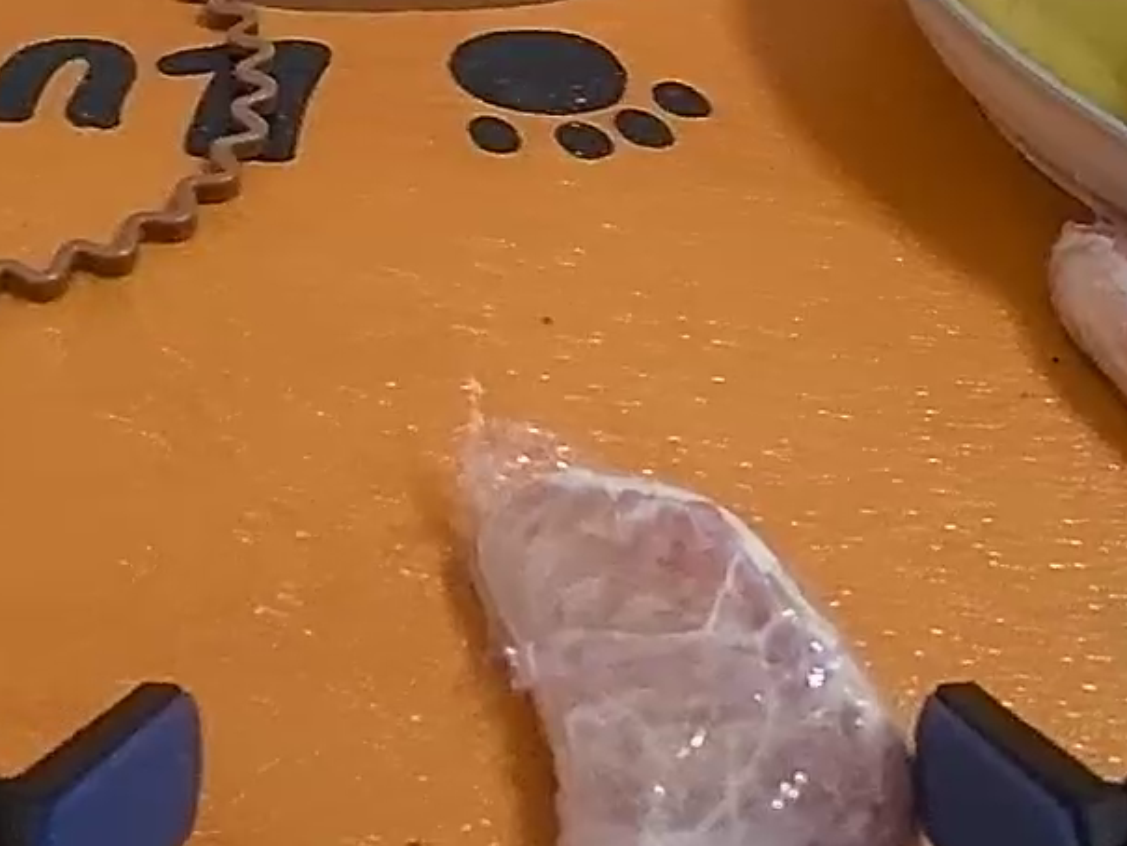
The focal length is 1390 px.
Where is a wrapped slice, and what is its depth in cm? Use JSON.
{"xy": [690, 776], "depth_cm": 14.4}
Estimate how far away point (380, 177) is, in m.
0.25
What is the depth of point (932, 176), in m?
0.28
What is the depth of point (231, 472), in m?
0.20
